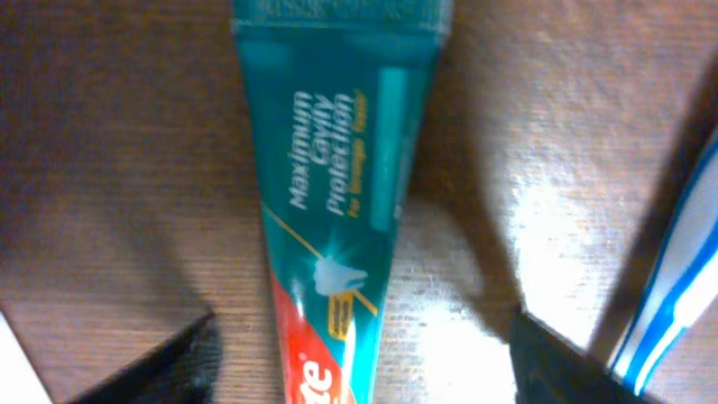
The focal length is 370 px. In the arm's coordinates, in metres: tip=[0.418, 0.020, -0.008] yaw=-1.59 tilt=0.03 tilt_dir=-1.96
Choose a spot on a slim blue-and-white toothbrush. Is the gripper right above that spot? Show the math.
Slim blue-and-white toothbrush: pixel (681, 287)
Going straight down, the gripper lands at: (355, 334)
Gap right in the image: about 0.072 m
Gap up in the image: about 0.021 m
Image right, in the arm's axes = (cos(yaw), sin(yaw)) = (cos(-1.59), sin(-1.59)) = (-0.019, -1.000)
Image up, in the arm's axes = (-sin(yaw), cos(yaw)) = (1.000, -0.019)
Move = gap right * image right + gap up * image up = 0.072 * (-0.019, -1.000) + 0.021 * (1.000, -0.019) = (0.020, -0.072) m
New position = tip + move = (0.418, 0.020) + (0.020, -0.072) = (0.438, -0.052) m
Distance to move = sqrt(0.020^2 + (-0.072)^2) = 0.075 m
Lined up (within 0.02 m)? 0.075 >= 0.02, so no
